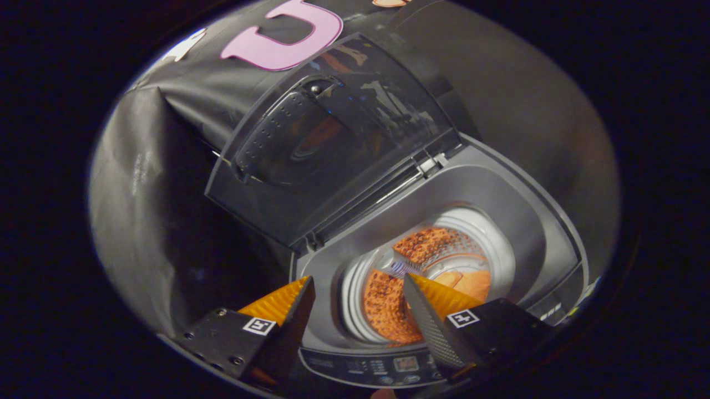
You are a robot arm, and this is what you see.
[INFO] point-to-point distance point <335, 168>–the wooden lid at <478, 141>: Not in the image.
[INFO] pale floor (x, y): Not in the image.
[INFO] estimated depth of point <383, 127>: 19.4 cm.
